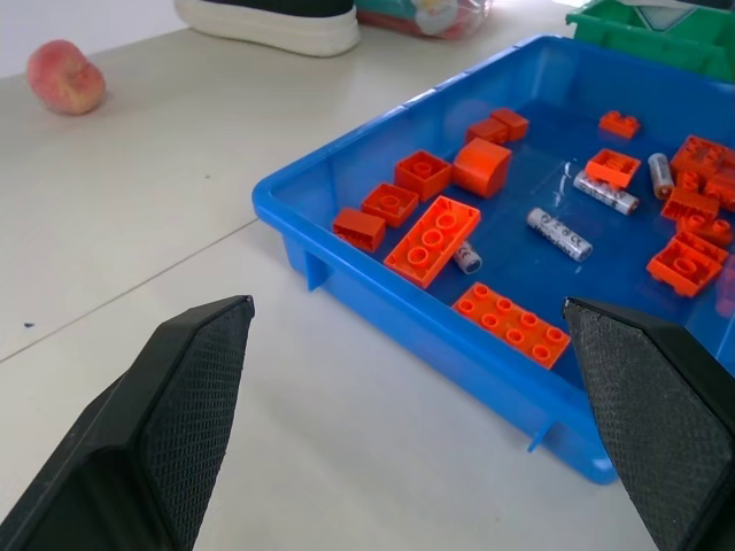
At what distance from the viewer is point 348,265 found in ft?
0.689

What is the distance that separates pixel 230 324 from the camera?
0.089 metres

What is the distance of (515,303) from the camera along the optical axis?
26.2 cm

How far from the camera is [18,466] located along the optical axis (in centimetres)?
20.2

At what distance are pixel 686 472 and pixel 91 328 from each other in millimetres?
275

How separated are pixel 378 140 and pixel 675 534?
0.877ft

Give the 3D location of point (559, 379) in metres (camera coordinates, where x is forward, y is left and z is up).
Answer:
(0.166, -0.072, -0.036)

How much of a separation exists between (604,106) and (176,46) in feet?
1.540

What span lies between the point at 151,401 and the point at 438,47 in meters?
0.581

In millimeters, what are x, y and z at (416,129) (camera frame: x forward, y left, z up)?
(321, -37, 108)

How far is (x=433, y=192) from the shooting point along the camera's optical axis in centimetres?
32.3

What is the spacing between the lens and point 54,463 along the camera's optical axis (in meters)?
0.056

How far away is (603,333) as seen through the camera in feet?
0.273

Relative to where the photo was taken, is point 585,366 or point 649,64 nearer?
point 585,366

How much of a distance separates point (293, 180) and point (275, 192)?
15mm

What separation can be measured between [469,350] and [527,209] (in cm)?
17.8

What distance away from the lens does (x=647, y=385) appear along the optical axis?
0.233 ft

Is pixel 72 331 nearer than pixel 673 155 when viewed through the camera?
Yes

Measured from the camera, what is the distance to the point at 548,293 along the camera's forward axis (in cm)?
26.6

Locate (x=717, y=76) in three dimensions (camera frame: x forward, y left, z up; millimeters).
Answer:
(359, -284, 166)

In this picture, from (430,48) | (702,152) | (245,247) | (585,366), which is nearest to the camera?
(585,366)

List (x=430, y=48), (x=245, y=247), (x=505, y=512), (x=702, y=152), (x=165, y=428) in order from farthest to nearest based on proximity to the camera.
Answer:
(x=430, y=48) > (x=702, y=152) > (x=245, y=247) > (x=505, y=512) > (x=165, y=428)

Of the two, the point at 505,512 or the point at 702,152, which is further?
the point at 702,152
